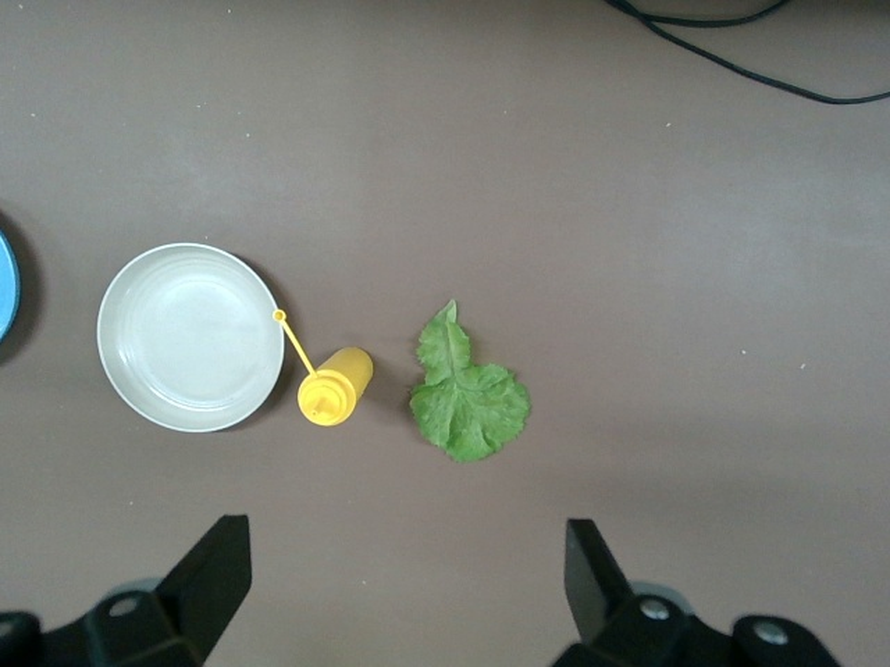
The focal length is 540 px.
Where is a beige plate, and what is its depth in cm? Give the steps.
Position in the image: (188, 336)
Edge pixels: (190, 243), (190, 432)
Size in the image = 432 - 243 = 189 px
Real size ≈ 19.7 cm
Depth = focal length × real size / size in the image = 540 × 19.7 / 189 = 56.3 cm
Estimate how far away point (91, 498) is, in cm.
59.7
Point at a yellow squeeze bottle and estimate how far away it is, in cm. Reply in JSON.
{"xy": [331, 386], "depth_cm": 42.3}
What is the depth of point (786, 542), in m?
0.58
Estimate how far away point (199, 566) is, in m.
0.12
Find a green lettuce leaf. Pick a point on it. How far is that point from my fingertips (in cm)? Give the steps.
Where the fingertips would meet: pixel (413, 531), depth ≈ 16.4 cm
Green lettuce leaf: pixel (469, 396), depth ≈ 56.0 cm
Ahead = object depth - fingertip depth = 56.0 - 16.4 = 39.6 cm
Right of the fingertips ≈ 3.2 cm
Down from the fingertips ≈ 0.4 cm
Distance = √(ahead² + right² + down²) = √(39.6² + 3.2² + 0.4²) = 39.7 cm
